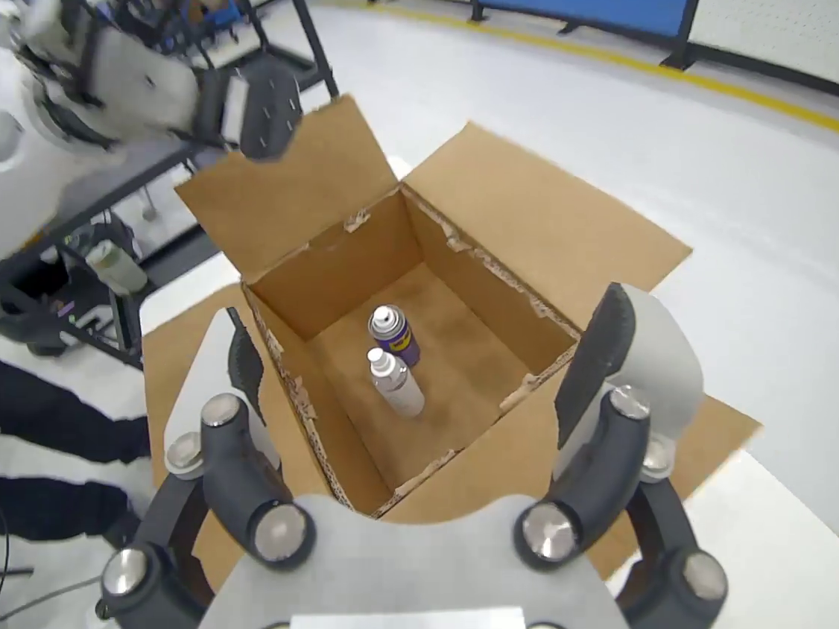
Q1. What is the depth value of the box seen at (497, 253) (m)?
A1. about 0.350m

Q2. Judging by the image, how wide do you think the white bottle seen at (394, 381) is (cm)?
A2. about 3.8cm

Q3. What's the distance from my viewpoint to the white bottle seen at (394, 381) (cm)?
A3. about 36.1cm

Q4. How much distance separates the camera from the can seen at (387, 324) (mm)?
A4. about 400mm

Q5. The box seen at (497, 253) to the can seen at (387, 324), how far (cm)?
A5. about 14.4cm

